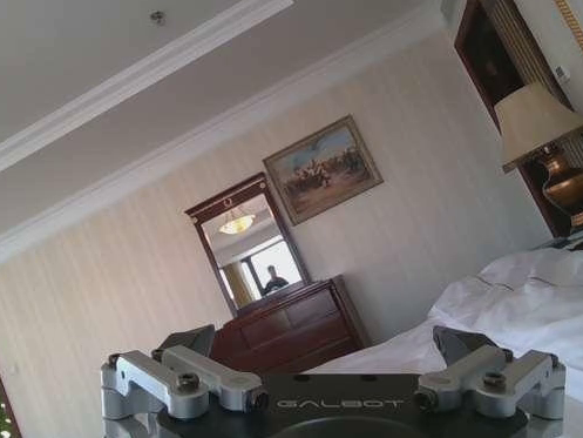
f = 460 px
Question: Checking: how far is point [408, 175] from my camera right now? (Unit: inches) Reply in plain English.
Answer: The camera is separated from point [408, 175] by 140 inches.

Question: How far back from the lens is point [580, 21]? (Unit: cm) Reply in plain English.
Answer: The range from the camera to point [580, 21] is 186 centimeters.

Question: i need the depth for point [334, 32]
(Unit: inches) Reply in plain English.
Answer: From the lens, point [334, 32] is about 133 inches away.

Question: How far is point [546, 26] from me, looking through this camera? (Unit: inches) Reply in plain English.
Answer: The distance between the lens and point [546, 26] is 84 inches.

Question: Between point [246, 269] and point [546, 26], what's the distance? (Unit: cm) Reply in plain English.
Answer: Taking depth into account, point [246, 269] and point [546, 26] are 259 centimeters apart.

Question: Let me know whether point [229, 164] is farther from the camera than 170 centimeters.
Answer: Yes

